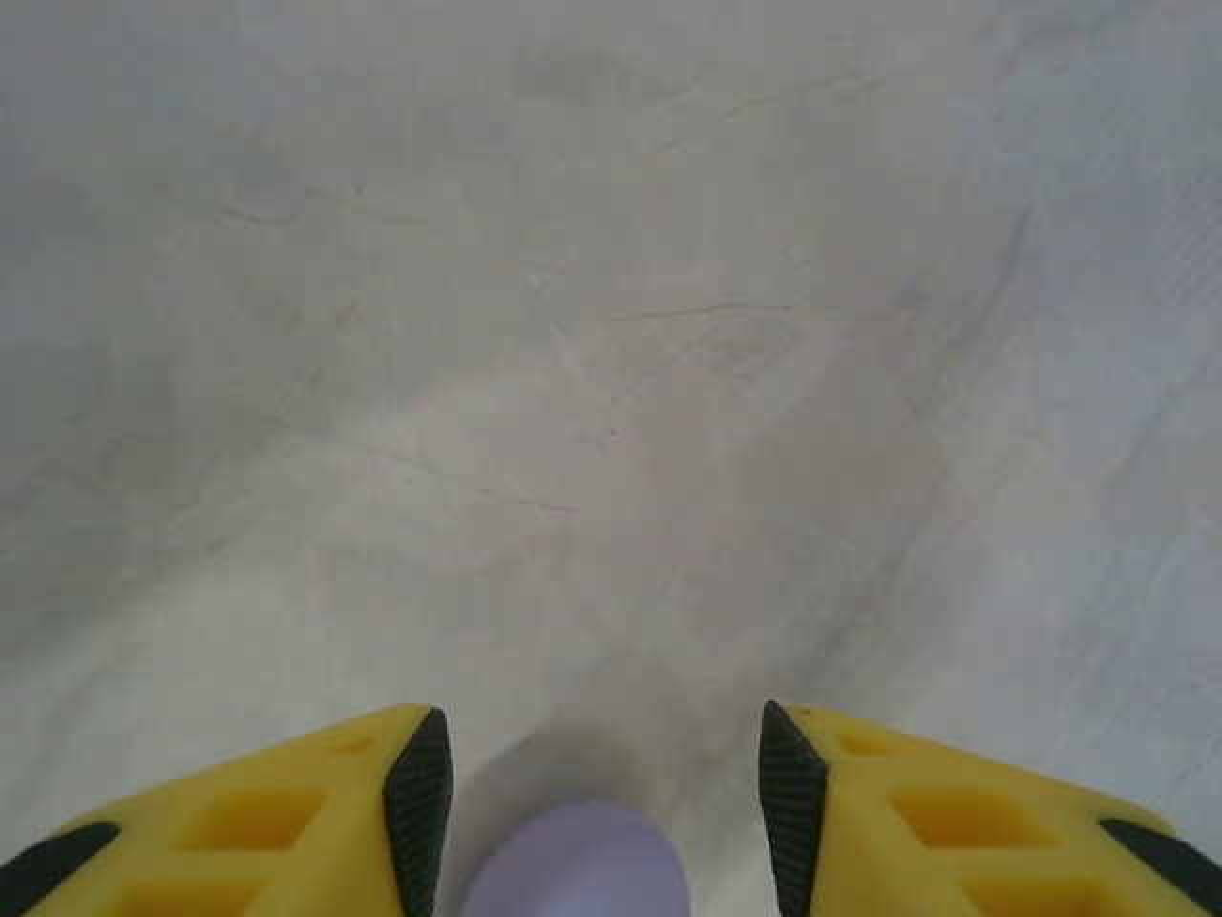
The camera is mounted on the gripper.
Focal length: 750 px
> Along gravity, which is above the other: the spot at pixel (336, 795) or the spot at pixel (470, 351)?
The spot at pixel (336, 795)
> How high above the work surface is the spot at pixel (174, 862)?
0.065 meters
